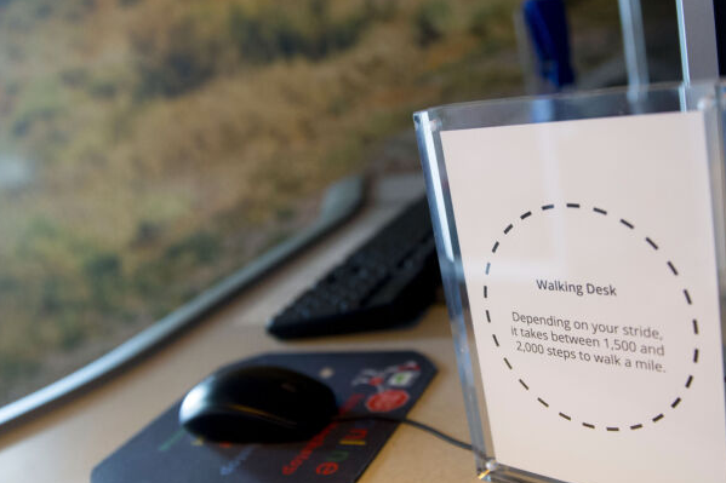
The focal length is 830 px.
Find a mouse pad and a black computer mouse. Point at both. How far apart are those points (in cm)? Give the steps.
Mouse pad: at (280, 463), depth ≈ 53.9 cm
Black computer mouse: at (257, 406), depth ≈ 55.2 cm
Gap in the image plane ≈ 3.9 cm
Depth gap = 55.2 - 53.9 = 1.3 cm
Straight-line distance = √(gap in the image plane² + depth gap²) = √(3.9² + 1.3²) = 4.1 cm
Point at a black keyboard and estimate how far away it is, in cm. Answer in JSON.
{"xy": [370, 283], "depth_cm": 76.8}
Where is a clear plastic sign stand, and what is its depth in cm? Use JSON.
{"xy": [607, 300], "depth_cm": 39.7}
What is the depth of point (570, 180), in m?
0.387
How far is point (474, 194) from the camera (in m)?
0.425
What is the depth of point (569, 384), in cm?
42.9
